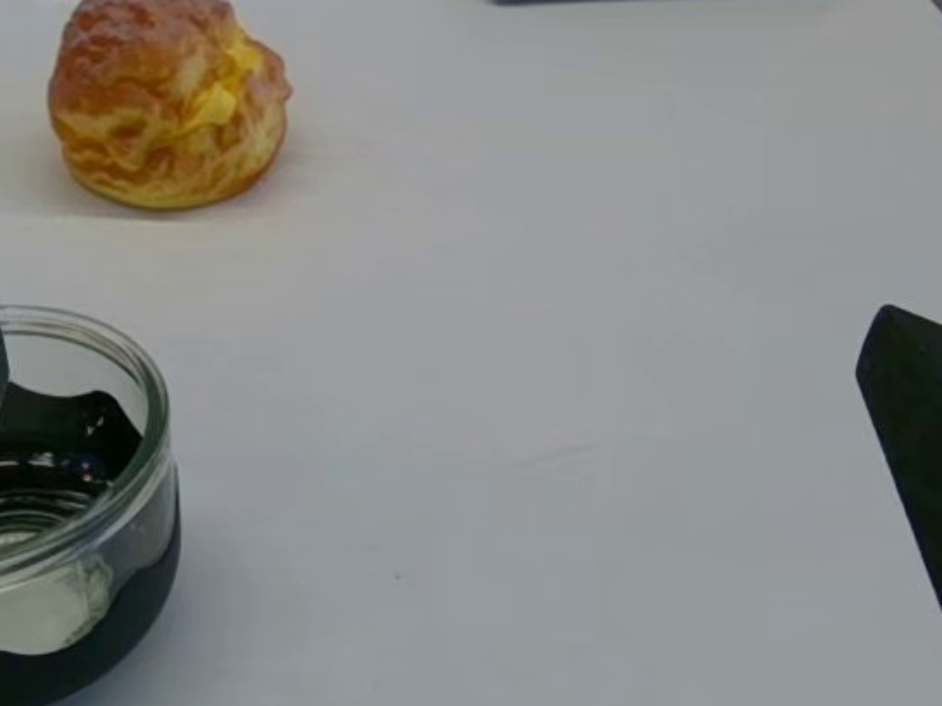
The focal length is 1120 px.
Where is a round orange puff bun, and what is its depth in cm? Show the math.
Location: (166, 86)
Opposite edges: (56, 66), (285, 128)
Size in the image = √((285 − 56)² + (128 − 66)²) = 237 px
Physical size ≈ 8.0 cm
Distance from the camera = focal length × physical size / size in the image = 1120 × 8.0 / 237 = 37.8 cm
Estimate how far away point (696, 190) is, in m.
0.40
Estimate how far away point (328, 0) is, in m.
0.52
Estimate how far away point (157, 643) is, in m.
0.27
